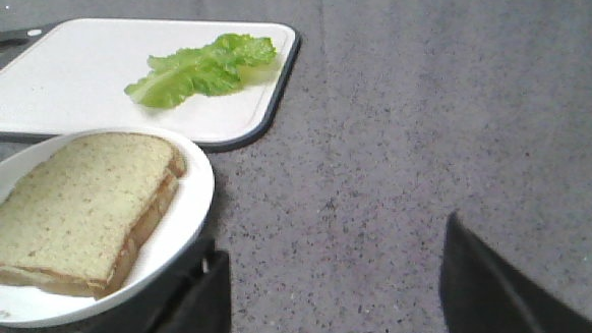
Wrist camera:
If you want to line up with the bread, is it a left or a right move?
A. left B. right
Answer: A.
If you want to line up with the lettuce, is it a left or a right move?
A. left B. right
Answer: A.
From the tips of the fingers, how far forward along the approach axis is the bread?
A. 0.194m B. 0.066m C. 0.113m
Answer: A.
